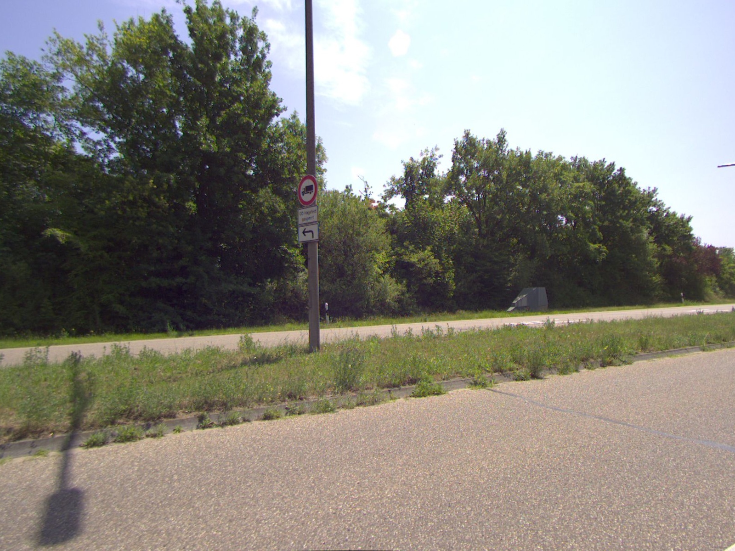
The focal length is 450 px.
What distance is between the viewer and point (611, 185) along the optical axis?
4343 cm

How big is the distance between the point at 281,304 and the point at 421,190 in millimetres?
14737

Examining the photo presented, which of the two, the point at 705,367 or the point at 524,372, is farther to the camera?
the point at 705,367

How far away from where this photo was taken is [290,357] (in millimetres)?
7611

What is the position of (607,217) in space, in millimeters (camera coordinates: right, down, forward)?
(22165, -5162, 42558)

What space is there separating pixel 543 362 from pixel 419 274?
20.9 metres

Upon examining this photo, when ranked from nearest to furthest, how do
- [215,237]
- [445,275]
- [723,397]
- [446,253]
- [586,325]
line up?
1. [723,397]
2. [586,325]
3. [215,237]
4. [445,275]
5. [446,253]

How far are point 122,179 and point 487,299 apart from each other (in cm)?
2322

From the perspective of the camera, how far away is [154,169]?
17041 millimetres

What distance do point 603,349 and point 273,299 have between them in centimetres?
1625

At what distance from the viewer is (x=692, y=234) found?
58112 millimetres

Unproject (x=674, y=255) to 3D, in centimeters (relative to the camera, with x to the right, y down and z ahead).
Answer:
(3471, -210, 5245)

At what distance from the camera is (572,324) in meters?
14.0

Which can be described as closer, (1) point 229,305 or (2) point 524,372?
(2) point 524,372

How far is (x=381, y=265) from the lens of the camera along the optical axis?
93.5 feet

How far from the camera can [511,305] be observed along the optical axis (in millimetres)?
27797

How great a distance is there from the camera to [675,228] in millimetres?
48834

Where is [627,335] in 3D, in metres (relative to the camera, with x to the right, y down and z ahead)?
(6.40, 1.44, 11.35)

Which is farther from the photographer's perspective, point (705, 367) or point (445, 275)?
point (445, 275)

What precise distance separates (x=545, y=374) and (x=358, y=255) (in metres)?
17.6

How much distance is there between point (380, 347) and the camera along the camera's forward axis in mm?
8846

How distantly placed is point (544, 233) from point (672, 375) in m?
33.5

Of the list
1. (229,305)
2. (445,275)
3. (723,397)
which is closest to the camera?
(723,397)
